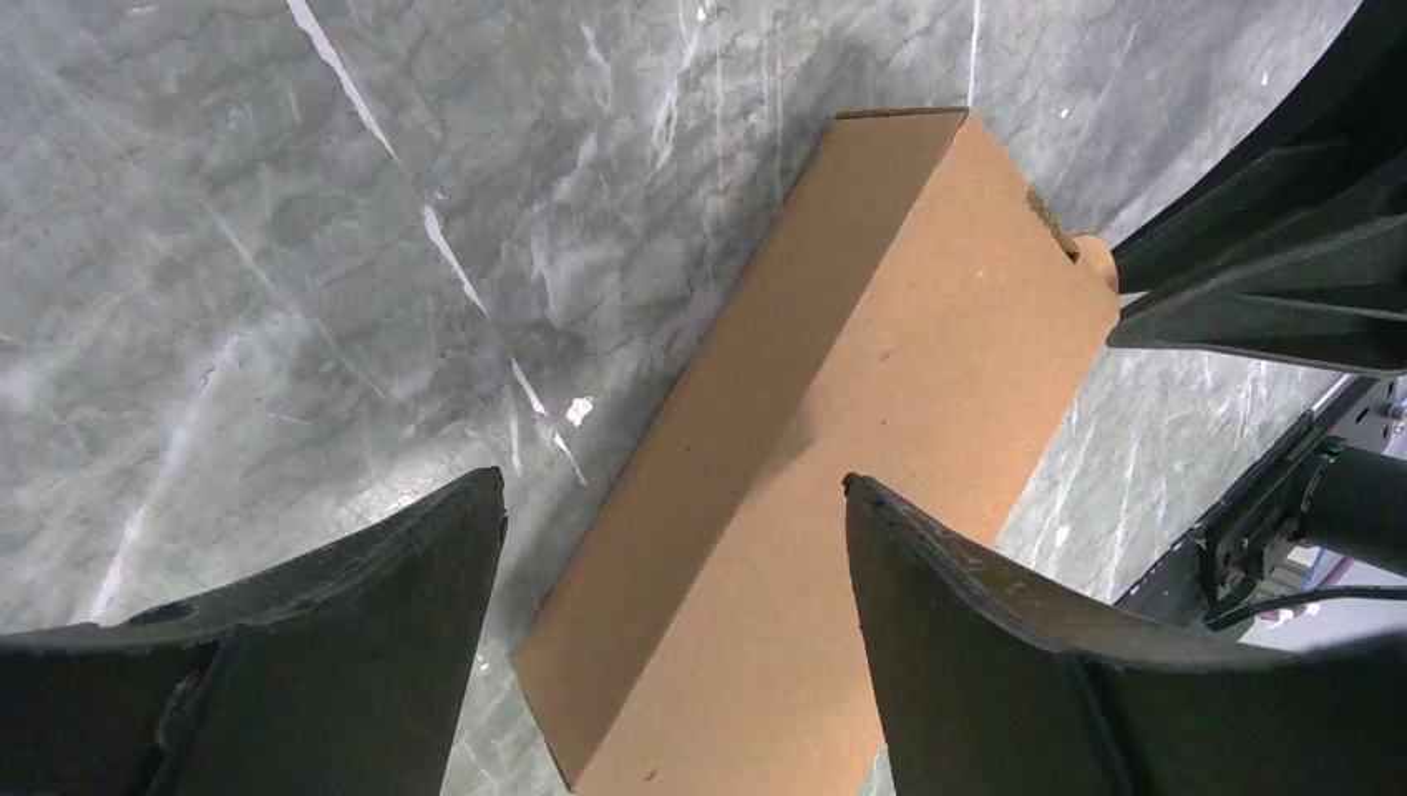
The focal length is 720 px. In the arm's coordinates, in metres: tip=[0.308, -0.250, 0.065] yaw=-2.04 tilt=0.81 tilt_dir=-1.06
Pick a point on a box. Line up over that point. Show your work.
Box: pixel (861, 382)
Going straight down, the gripper lands at: (582, 427)
Offset right in the image ≈ 0.050 m
Offset up in the image ≈ 0.017 m
Image right, in the arm's axes = (cos(yaw), sin(yaw)) = (cos(-2.04), sin(-2.04)) = (-0.452, -0.892)
Image up, in the arm's axes = (-sin(yaw), cos(yaw)) = (0.892, -0.452)
Move = offset right × image right + offset up × image up = 0.050 × (-0.452, -0.892) + 0.017 × (0.892, -0.452) = (-0.007, -0.052) m
Goal = tip + move = (0.308, -0.250) + (-0.007, -0.052) = (0.301, -0.302) m
Distance to move = √((-0.007)² + (-0.052)²) = 0.052 m
Lined up before the move (within 0.02 m)? 0.052 ≥ 0.02, so no
